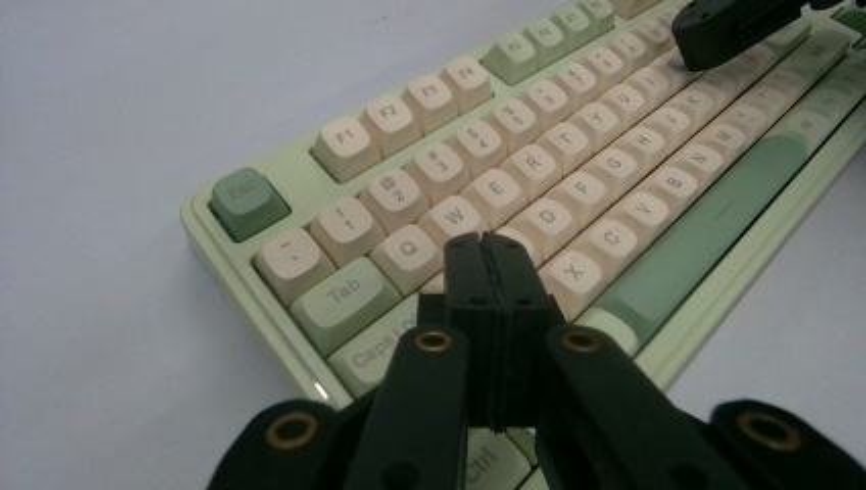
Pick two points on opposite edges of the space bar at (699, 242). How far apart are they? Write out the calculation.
Real size ≈ 1.7 cm
Edges: (678, 221), (717, 260)
Size in the image = sqrt((717 - 678)^2 + (260 - 221)^2) = 55 px
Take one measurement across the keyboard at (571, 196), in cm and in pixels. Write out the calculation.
Real size ≈ 23.7 cm
Edges: (182, 221), (831, 180)
Size in the image = sqrt((831 - 182)^2 + (221 - 180)^2) = 650 px
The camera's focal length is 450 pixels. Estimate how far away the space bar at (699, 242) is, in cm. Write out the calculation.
Depth = focal length * real size / size in the image = 450 * 1.7 / 55 = 13.9 cm
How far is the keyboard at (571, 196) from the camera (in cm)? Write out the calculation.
Depth = focal length * real size / size in the image = 450 * 23.7 / 650 = 16.4 cm
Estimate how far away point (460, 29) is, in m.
0.259
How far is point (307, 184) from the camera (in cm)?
15.0
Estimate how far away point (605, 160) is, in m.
0.160
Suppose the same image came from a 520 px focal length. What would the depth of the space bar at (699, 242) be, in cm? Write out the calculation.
Depth = focal length * real size / size in the image = 520 * 1.7 / 55 = 16.1 cm
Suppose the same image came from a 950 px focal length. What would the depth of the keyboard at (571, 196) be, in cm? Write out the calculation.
Depth = focal length * real size / size in the image = 950 * 23.7 / 650 = 34.6 cm
